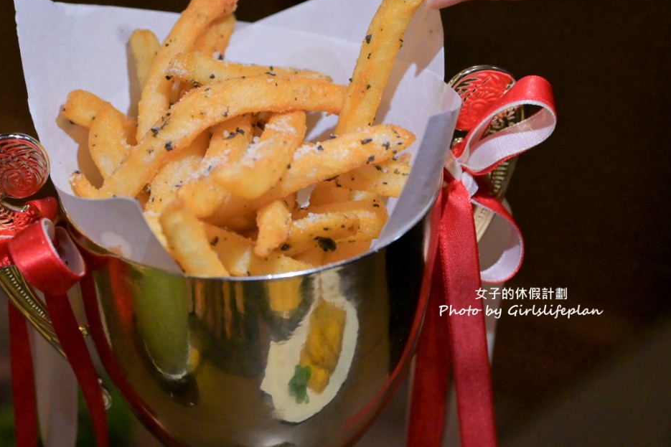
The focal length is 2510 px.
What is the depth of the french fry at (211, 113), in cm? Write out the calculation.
Endpoints: (99, 189), (346, 88)
Real span ≈ 7.8 cm
Apparent span = √((346 − 99)² + (189 − 88)²) = 267 px
Distance from the camera = focal length × real span ÷ apparent span = 2510 × 7.8 ÷ 267 = 73.3 cm
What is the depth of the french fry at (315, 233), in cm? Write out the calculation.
Endpoints: (288, 237), (358, 225)
Real span ≈ 2.1 cm
Apparent span = √((358 − 288)² + (237 − 225)²) = 71 px
Distance from the camera = focal length × real span ÷ apparent span = 2510 × 2.1 ÷ 71 = 74.2 cm
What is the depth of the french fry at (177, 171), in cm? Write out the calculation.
Endpoints: (209, 131), (145, 210)
Real span ≈ 3.0 cm
Apparent span = √((209 − 145)² + (210 − 131)²) = 102 px
Distance from the camera = focal length × real span ÷ apparent span = 2510 × 3.0 ÷ 102 = 73.8 cm
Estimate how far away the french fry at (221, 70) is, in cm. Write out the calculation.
Endpoints: (178, 55), (332, 80)
Real span ≈ 4.6 cm
Apparent span = √((332 − 178)² + (80 − 55)²) = 156 px
Distance from the camera = focal length × real span ÷ apparent span = 2510 × 4.6 ÷ 156 = 74.0 cm
